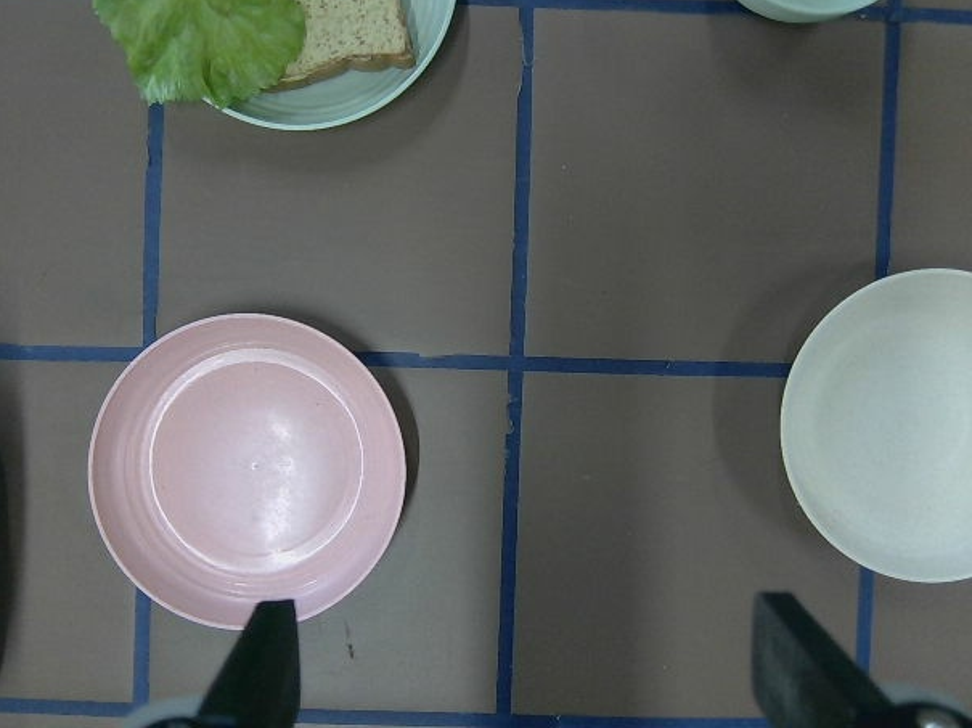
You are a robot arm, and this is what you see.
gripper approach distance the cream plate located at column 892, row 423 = 33.0 centimeters
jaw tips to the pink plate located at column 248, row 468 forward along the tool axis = 32.8 centimeters
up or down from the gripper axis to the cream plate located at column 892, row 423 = down
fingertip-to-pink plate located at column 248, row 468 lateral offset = left: 15.5 centimeters
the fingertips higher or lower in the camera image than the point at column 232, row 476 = lower
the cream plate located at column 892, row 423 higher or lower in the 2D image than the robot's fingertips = higher
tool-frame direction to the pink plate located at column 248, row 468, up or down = down
